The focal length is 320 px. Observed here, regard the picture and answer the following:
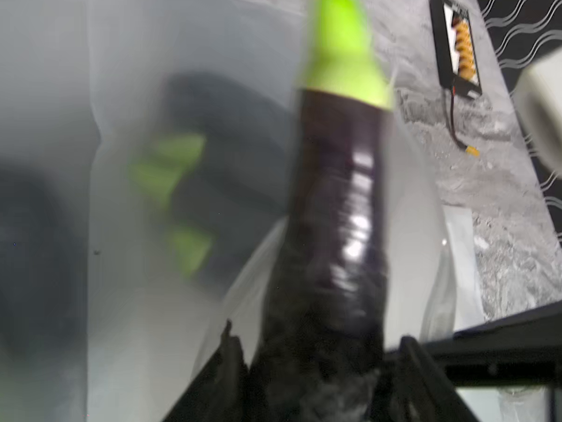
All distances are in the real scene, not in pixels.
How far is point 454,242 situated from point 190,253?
0.274m

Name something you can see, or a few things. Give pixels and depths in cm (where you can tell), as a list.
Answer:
- translucent zip-top bag (25,58): 19.3 cm
- eggplant (333,213)

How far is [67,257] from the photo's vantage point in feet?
0.618

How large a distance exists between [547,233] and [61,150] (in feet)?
1.894

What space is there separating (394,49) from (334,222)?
1.121ft

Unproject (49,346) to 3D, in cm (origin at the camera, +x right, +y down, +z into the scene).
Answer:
(-11.2, 6.1, 18.0)

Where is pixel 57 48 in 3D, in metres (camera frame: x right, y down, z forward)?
(-0.132, -0.092, 0.200)

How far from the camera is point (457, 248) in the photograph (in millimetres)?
330

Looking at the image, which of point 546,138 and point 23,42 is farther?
point 23,42

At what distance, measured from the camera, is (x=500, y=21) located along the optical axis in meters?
0.501

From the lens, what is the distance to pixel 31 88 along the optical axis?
0.630 feet

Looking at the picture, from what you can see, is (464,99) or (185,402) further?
(464,99)

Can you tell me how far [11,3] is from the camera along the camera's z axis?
0.194 meters

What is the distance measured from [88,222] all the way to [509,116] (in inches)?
21.51

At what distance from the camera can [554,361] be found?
0.076 m

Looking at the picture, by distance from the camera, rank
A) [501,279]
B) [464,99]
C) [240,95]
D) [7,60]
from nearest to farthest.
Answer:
[7,60] < [240,95] < [501,279] < [464,99]

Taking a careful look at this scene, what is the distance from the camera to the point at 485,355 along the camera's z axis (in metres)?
0.087

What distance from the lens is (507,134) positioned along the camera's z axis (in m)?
0.427
